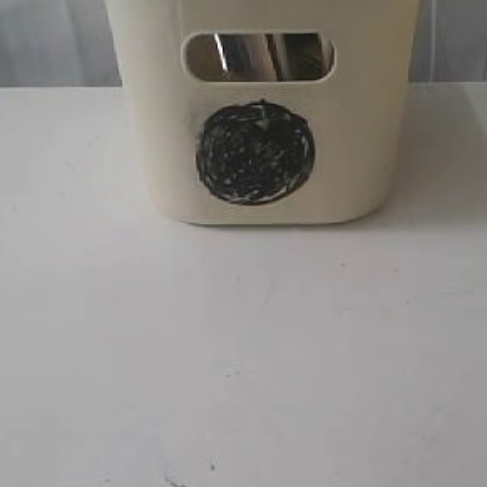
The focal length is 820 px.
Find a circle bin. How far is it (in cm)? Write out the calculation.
Pixel: (236, 153)
Opposite edges: (126, 98), (404, 98)
Apparent size = 404 − 126 = 278 px
Physical size ≈ 15.6 cm
Distance = focal length × physical size / apparent size = 820 × 15.6 / 278 = 46.0 cm
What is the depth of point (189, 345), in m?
0.409
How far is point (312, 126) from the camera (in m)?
0.451
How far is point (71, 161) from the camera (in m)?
0.585
